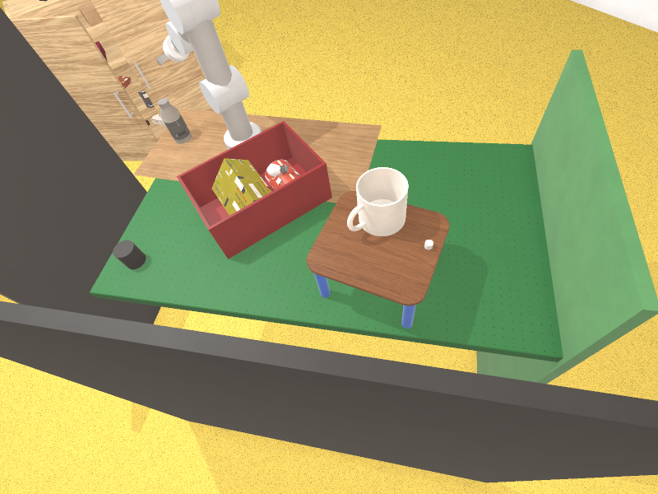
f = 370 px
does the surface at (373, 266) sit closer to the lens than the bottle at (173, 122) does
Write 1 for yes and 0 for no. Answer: 1
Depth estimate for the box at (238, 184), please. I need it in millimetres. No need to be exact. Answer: about 841 mm
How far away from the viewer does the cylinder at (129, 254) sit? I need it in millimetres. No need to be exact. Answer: about 858 mm
